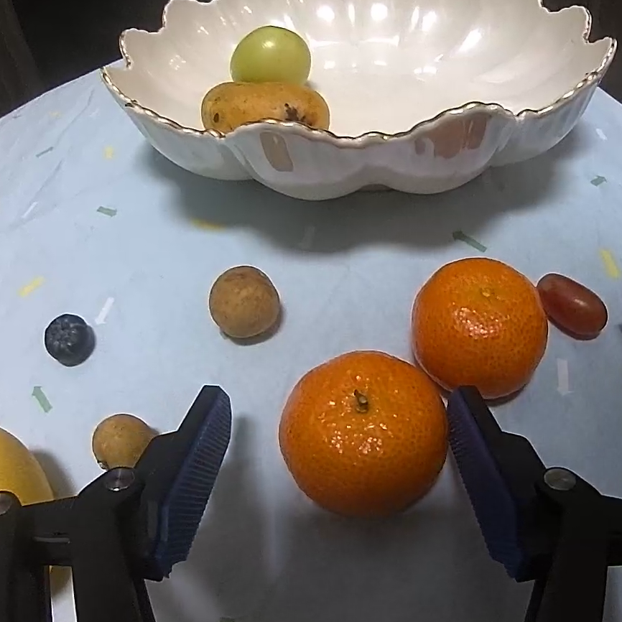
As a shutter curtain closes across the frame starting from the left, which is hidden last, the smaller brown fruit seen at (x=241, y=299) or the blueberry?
The smaller brown fruit
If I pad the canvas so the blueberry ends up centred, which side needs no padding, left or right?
Right
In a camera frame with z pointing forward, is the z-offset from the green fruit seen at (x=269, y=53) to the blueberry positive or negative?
Negative
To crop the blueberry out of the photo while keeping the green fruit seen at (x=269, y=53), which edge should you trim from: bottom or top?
Bottom
